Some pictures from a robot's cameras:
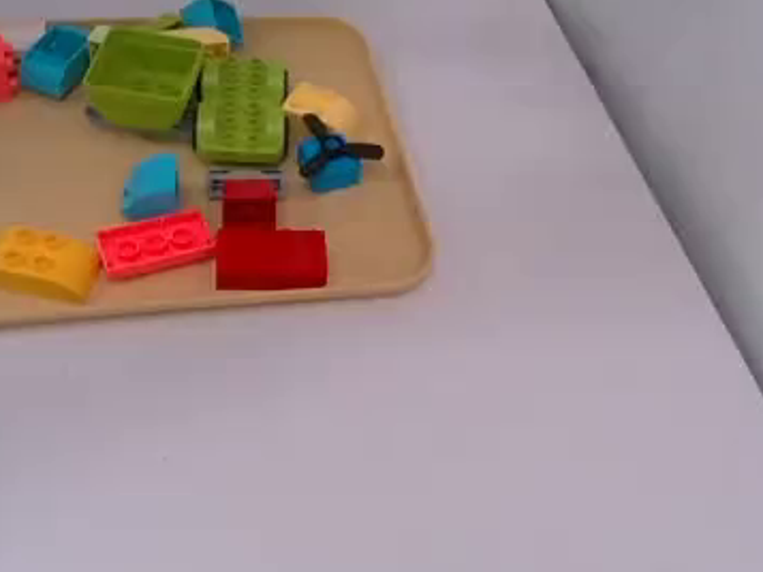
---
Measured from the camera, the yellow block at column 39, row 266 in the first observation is 459 millimeters away.
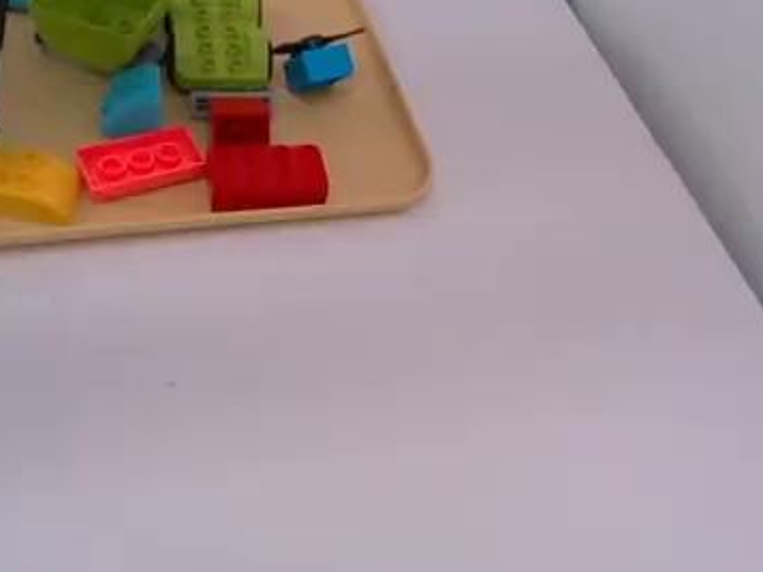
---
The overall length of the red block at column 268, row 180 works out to 63 millimeters.
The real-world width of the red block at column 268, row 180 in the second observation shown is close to 34 millimeters.
